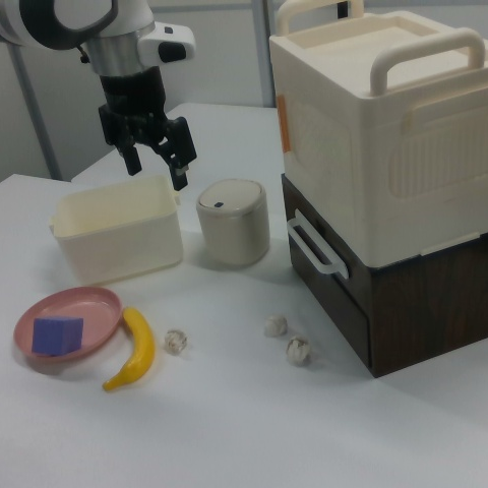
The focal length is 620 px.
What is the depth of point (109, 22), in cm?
68.2
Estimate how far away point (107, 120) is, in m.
0.84
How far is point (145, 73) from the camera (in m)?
0.76
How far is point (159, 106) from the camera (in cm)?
78.1
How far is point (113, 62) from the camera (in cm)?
72.5
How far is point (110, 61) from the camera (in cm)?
72.4
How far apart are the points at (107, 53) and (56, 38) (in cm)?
9.0
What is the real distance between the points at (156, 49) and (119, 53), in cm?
4.3
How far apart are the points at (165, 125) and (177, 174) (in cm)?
7.0
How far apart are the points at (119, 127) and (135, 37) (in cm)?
18.1
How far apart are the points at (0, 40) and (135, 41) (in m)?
0.15
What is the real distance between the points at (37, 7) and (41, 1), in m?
0.007
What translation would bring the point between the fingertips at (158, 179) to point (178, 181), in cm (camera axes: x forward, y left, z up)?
-4.0, -3.4, -0.7
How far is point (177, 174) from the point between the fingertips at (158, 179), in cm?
5.8
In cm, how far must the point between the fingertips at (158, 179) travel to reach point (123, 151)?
6.3
